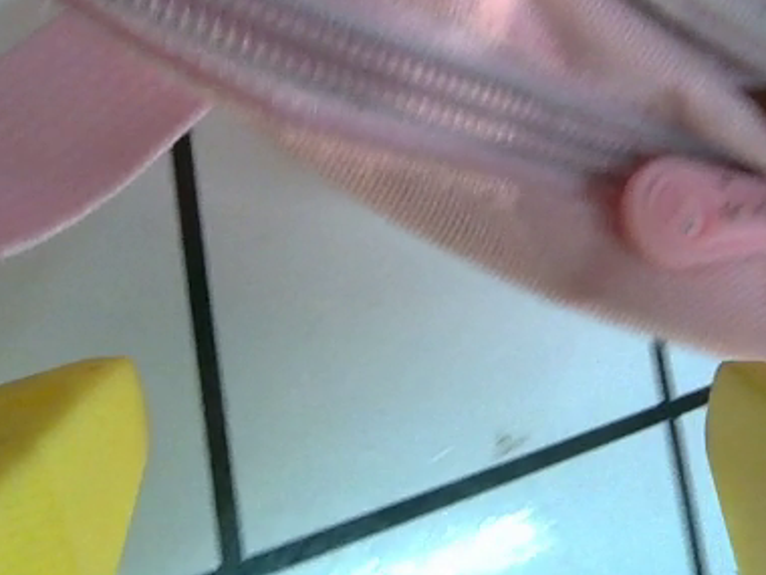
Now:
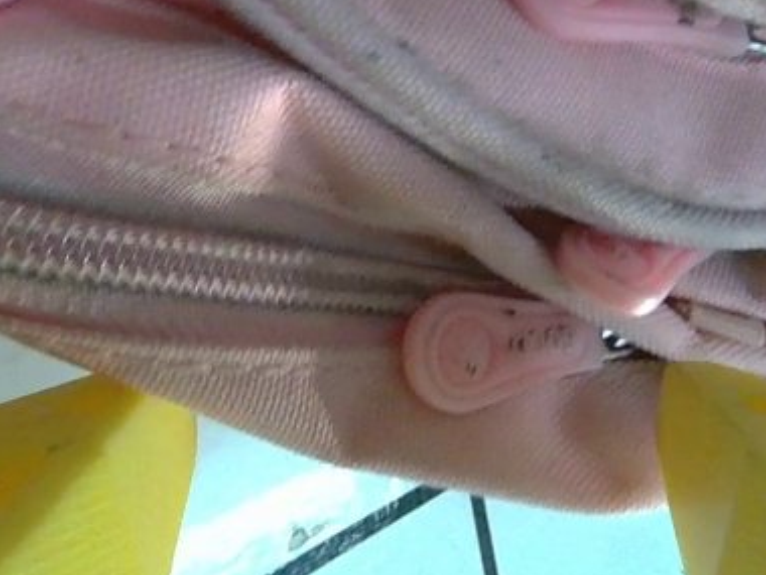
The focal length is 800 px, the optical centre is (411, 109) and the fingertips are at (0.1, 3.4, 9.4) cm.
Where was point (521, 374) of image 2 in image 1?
[733, 242]
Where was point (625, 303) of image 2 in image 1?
out of view
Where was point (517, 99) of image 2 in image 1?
out of view
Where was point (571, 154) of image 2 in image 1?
out of view
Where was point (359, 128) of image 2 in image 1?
out of view
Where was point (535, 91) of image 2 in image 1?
out of view
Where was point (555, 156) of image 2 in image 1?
out of view
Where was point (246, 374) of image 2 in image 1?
[482, 200]
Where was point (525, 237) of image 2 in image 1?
[740, 104]
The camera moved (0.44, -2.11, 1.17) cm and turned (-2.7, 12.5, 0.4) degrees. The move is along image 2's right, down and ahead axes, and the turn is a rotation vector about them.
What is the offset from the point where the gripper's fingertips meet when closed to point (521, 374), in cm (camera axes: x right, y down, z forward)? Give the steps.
Match in image 1: (733, 242)
Lens distortion: small
With the camera's turn undone = (733, 242) rotated by (2.7, -12.5, -0.4) degrees = (543, 195)
Parallax in y = 195 − 374 = -179 px
Pixels from centre = 195 − 109 = 86 px
Depth = (focal length × move down − pixels from centre × move ahead) / parallax = (800 × (-2.11) − 86 × 1.17) / (-179) = (-1688 − 100.62) / (-179) = -1788.62 / (-179) = 10.0 cm
Right of the camera = (x − centre x) × depth / focal length = (521 − 411) × 10.0 / 800 = 1.4 cm
Down from the camera = (y − centre y) × depth / focal length = (374 − 109) × 10.0 / 800 = 3.3 cm
Offset = (right, down, depth) − fingertips = (1.4, 3.3, 10.0) − (0.1, 3.4, 9.4) = (1.3, -0.1, 0.6) cm
Is that point where the fingertips would close? maybe
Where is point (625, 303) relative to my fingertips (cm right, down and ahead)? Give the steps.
Match in image 1: out of view, so can't triangulate
Depth by eye ≈ 9.4 cm
Right of the camera = (x − centre x) × depth / focal length = (625 − 411) × 9.4 / 800 = 2.5 cm
Down from the camera = (y − centre y) × depth / focal length = (303 − 109) × 9.4 / 800 = 2.3 cm
Offset = (right, down, depth) − fingertips = (2.5, 2.3, 9.4) − (0.1, 3.4, 9.4) = (2.4, -1.1, 0.0) cm
Is that point where the fingertips would close? maybe
